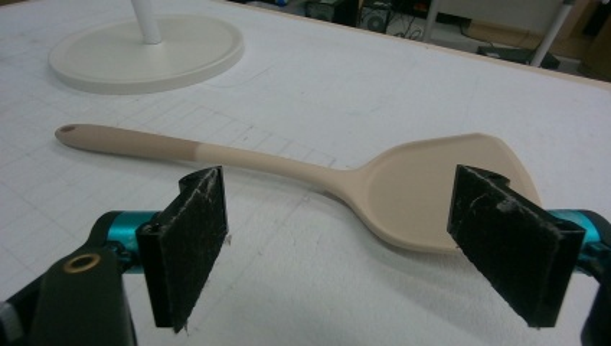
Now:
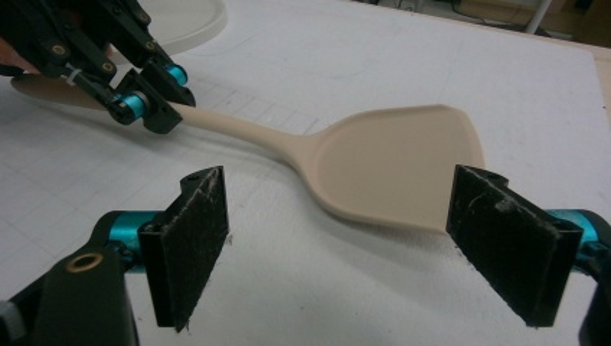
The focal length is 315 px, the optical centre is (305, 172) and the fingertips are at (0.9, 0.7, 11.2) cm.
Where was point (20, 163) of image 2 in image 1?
[39, 199]
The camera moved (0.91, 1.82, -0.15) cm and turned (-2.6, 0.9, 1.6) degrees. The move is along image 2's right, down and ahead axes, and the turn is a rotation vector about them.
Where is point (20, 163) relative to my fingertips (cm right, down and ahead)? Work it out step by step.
Same point in image 1: (39, 199)
Lens distortion: small
Without the rotation = (39, 199) rotated by (2.6, -0.9, -1.6) degrees = (32, 192)
Shift in y = 192 - 163 = 29 px
Pixels from centre = 192 - 172 = 20 px
Depth = (focal length * move down - pixels from centre * move ahead) / shift = (315 * 1.82 - 20 * (-0.15)) / 29 = (573.3 - (-3)) / 29 = 576.3 / 29 = 19.9 cm
Right of the camera ~ -18.2 cm
Down from the camera ~ -0.6 cm
From the fingertips = (right, down, depth) - fingertips = (-18.2, -0.6, 19.9) - (0.9, 0.7, 11.2) = (-19.1, -1.3, 8.7) cm
Would the fingertips close on that exact spot? no
